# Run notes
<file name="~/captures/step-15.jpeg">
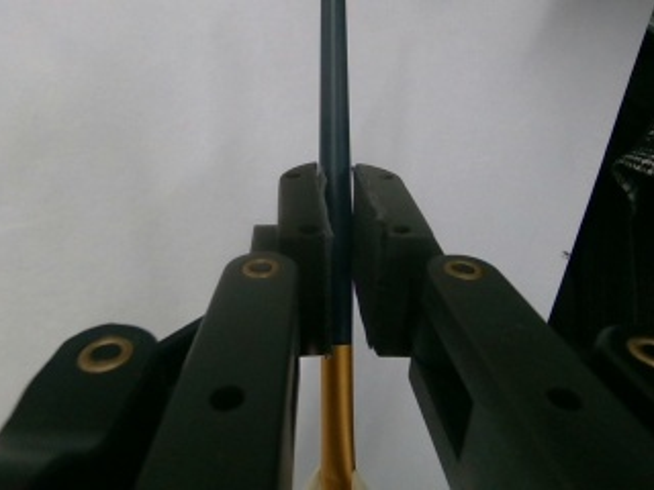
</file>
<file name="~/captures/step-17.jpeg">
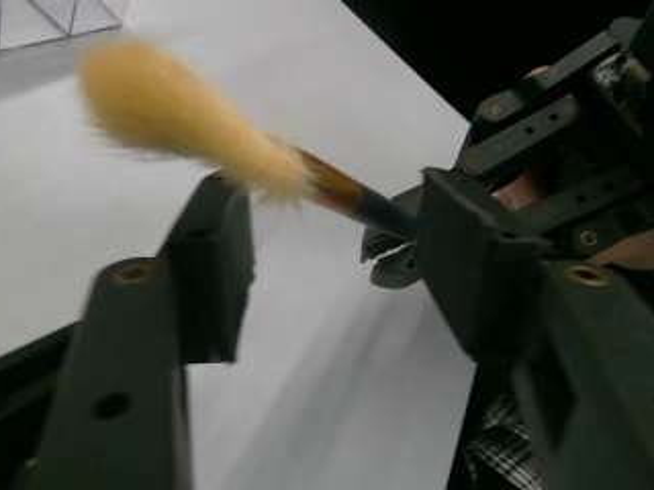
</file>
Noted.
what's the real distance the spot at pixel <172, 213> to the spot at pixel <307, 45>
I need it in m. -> 0.246 m
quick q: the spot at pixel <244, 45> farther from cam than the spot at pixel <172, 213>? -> yes
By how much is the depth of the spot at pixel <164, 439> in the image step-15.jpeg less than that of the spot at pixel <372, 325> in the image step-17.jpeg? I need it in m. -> 0.212 m
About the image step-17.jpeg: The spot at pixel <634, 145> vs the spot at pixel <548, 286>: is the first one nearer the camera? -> no
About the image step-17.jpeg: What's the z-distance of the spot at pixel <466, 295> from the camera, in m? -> 0.087 m
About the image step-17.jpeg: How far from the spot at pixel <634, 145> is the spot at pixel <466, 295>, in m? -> 0.108 m
